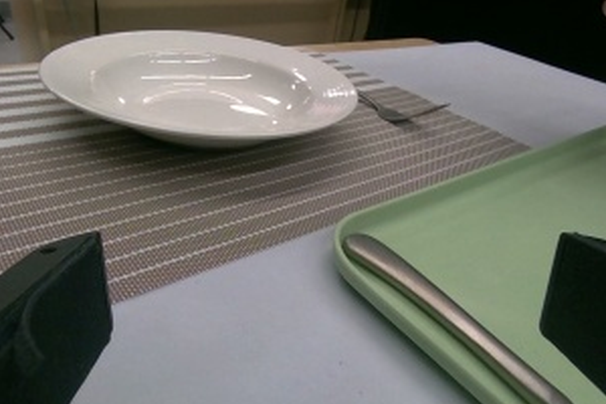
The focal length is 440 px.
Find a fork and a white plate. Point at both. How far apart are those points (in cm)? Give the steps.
Fork: pixel (390, 114), depth: about 38.2 cm
White plate: pixel (209, 89), depth: about 35.2 cm
Offset in the image plane: about 15.4 cm
Depth offset = 38.2 - 35.2 = 3.0 cm
Distance = sqrt(offset in the image plane^2 + depth offset^2) = sqrt(15.4^2 + 3.0^2) = 15.7 cm
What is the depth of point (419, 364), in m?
0.17
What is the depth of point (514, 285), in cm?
21.2
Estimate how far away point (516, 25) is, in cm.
115.8
